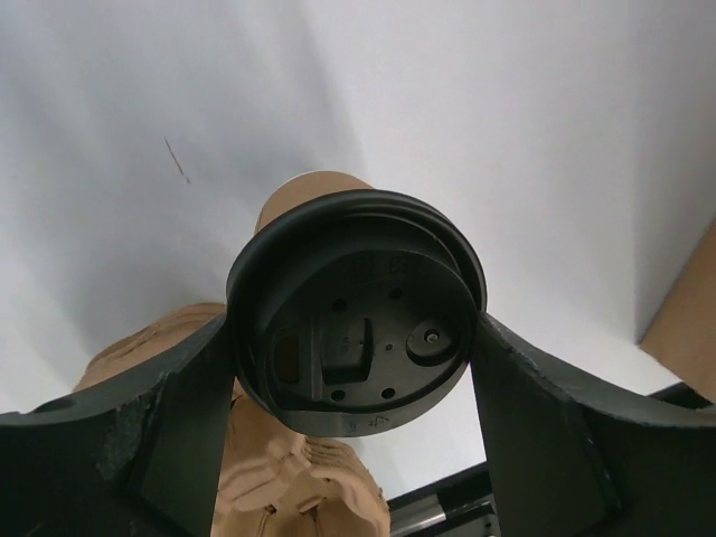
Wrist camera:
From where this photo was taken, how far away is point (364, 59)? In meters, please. roughly 0.229m
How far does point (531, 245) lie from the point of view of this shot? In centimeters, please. roughly 29.3cm
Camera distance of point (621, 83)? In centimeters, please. roughly 26.0cm
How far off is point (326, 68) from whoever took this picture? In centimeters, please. roughly 22.7cm
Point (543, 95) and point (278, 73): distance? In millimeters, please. roughly 154mm
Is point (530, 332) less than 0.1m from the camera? nope
